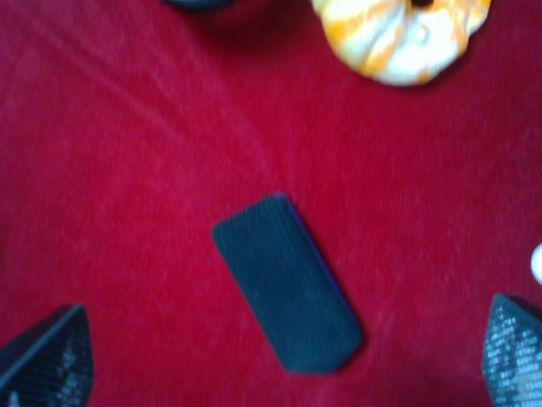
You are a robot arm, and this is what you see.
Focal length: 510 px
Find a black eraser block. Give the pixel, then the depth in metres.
[286, 281], 0.32 meters
